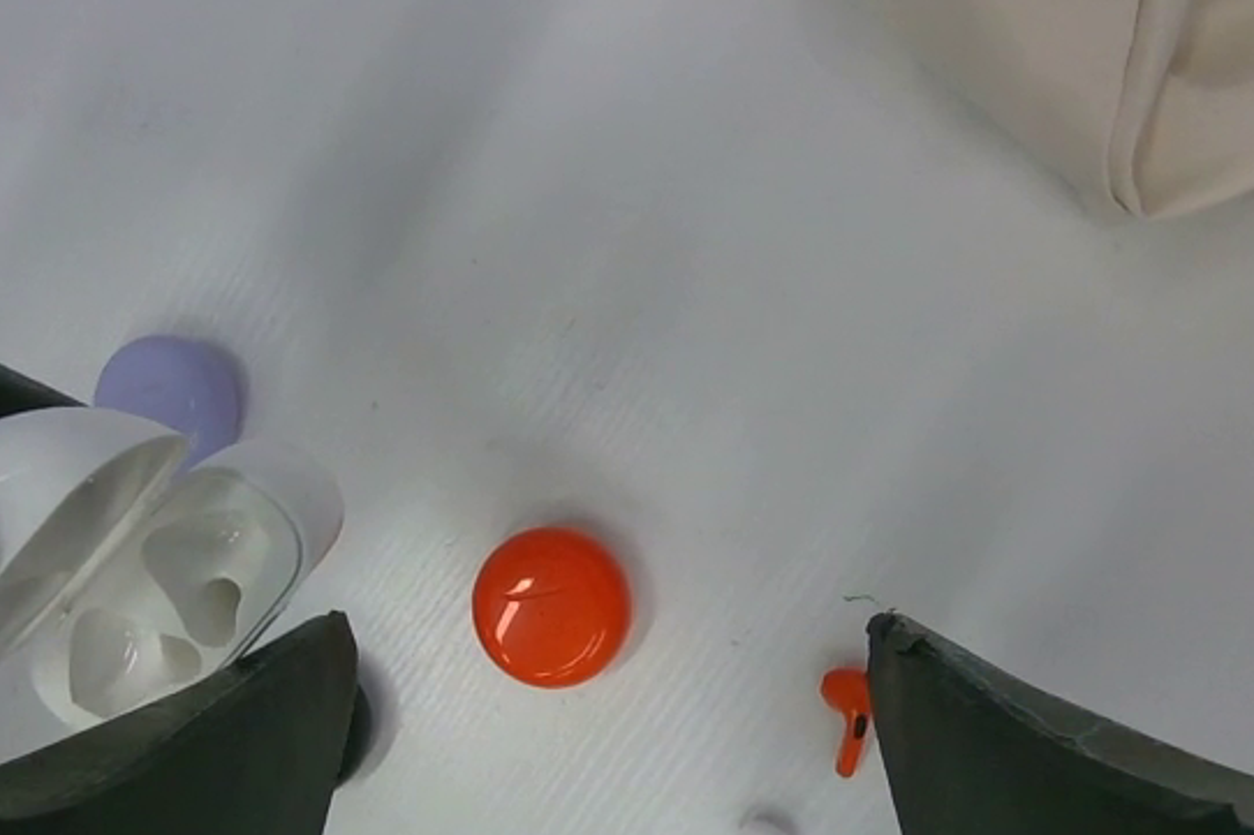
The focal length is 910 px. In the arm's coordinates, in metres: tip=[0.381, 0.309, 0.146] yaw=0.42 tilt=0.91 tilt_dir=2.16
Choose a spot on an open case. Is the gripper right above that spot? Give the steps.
Open case: pixel (114, 584)
Where the gripper would land: (701, 585)
Gap right in the picture ≈ -0.051 m
Gap up in the picture ≈ 0.011 m
Picture right, in the arm's axes = (cos(yaw), sin(yaw)) = (cos(0.42), sin(0.42)) = (0.913, 0.408)
Picture up, in the arm's axes = (-sin(yaw), cos(yaw)) = (-0.408, 0.913)
Move = gap right * picture right + gap up * picture up = -0.051 * (0.913, 0.408) + 0.011 * (-0.408, 0.913) = (-0.051, -0.011) m
Target = tip + move = (0.381, 0.309) + (-0.051, -0.011) = (0.330, 0.298) m
Length of the move = sqrt((-0.051)^2 + (-0.011)^2) = 0.052 m
Lined up (within 0.02 m)? 0.052 >= 0.02, so no
